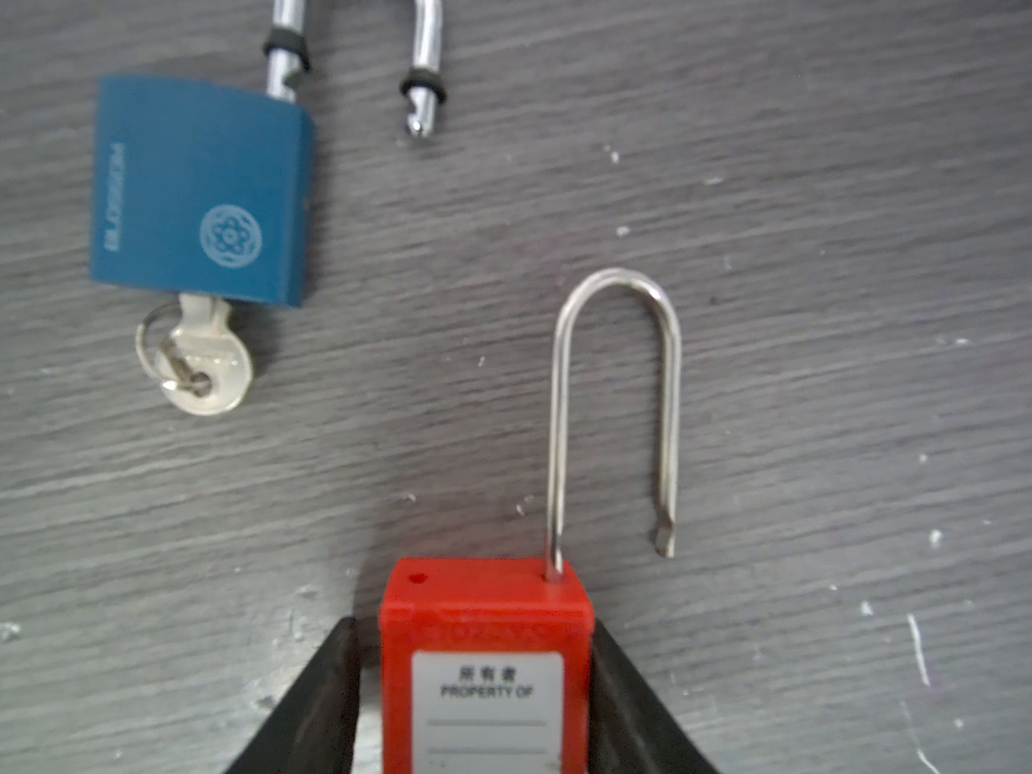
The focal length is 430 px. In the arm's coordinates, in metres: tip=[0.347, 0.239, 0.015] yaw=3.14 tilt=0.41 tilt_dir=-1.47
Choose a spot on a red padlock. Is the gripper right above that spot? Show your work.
Red padlock: at (484, 669)
Going straight down, the gripper lands at: (467, 637)
Offset right in the picture ≈ 0.004 m
Offset up in the picture ≈ 0.004 m
Picture right, in the arm's axes = (cos(yaw), sin(yaw)) = (cos(3.14), sin(3.14)) = (-1.000, 0.002)
Picture up, in the arm's axes = (-sin(yaw), cos(yaw)) = (-0.002, -1.000)
Move = offset right · picture right + offset up · picture up = 0.004 · (-1.000, 0.002) + 0.004 · (-0.002, -1.000) = (-0.004, -0.004) m
Goal = tip + move = (0.347, 0.239) + (-0.004, -0.004) = (0.343, 0.235) m
Distance to move = √((-0.004)² + (-0.004)²) = 0.006 m
Lined up (within 0.02 m)? 0.006 < 0.02, so yes
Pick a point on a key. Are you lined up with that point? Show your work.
Key: at (211, 362)
Going straight down, the gripper lands at: (467, 637)
Offset right in the picture ≈ -0.049 m
Offset up in the picture ≈ 0.056 m
Picture right, in the arm's axes = (cos(yaw), sin(yaw)) = (cos(3.14), sin(3.14)) = (-1.000, 0.002)
Picture up, in the arm's axes = (-sin(yaw), cos(yaw)) = (-0.002, -1.000)
Move = offset right · picture right + offset up · picture up = -0.049 · (-1.000, 0.002) + 0.056 · (-0.002, -1.000) = (0.049, -0.056) m
Goal = tip + move = (0.347, 0.239) + (0.049, -0.056) = (0.396, 0.183) m
Distance to move = √(0.049² + (-0.056)²) = 0.074 m
Lined up (within 0.02 m)? 0.074 ≥ 0.02, so no
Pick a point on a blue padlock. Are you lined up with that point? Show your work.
Blue padlock: at (195, 194)
Going straight down, the gripper lands at: (467, 637)
Offset right in the picture ≈ -0.047 m
Offset up in the picture ≈ 0.084 m
Picture right, in the arm's axes = (cos(yaw), sin(yaw)) = (cos(3.14), sin(3.14)) = (-1.000, 0.002)
Picture up, in the arm's axes = (-sin(yaw), cos(yaw)) = (-0.002, -1.000)
Move = offset right · picture right + offset up · picture up = -0.047 · (-1.000, 0.002) + 0.084 · (-0.002, -1.000) = (0.047, -0.084) m
Goal = tip + move = (0.347, 0.239) + (0.047, -0.084) = (0.394, 0.155) m
Distance to move = √(0.047² + (-0.084)²) = 0.096 m
Lined up (within 0.02 m)? 0.096 ≥ 0.02, so no
